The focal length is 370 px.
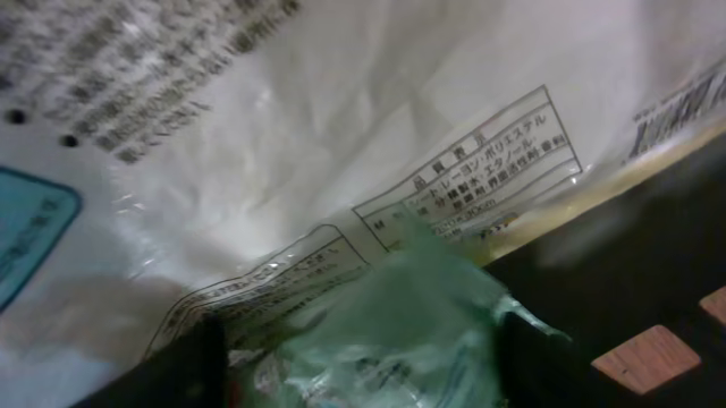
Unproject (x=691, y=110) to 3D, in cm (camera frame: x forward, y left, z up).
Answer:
(9.4, -8.4, 2.4)

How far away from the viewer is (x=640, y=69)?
0.088 metres

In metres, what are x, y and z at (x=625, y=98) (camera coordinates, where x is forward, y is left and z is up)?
(0.089, -0.064, 0.026)

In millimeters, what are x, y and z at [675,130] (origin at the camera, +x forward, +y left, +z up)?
(95, -81, 19)

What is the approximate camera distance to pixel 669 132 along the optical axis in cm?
9.5

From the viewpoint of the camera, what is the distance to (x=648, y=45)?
0.285ft

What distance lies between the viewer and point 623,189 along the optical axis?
9.8 cm

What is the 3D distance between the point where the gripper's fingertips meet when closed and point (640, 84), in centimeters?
9.4

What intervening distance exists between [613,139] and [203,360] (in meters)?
0.111

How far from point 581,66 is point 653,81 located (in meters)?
0.023

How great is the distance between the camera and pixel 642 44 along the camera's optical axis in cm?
8.6

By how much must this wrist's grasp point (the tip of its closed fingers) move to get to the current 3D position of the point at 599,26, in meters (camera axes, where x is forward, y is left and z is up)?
(-0.013, -0.054, 0.074)

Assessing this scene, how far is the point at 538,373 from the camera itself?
74mm

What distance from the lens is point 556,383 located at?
0.222 ft

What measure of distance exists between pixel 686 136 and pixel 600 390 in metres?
0.074

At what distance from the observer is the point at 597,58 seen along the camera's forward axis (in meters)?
0.085

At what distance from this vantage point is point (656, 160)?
0.316ft

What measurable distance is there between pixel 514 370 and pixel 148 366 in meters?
0.077

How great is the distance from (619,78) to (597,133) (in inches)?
0.53
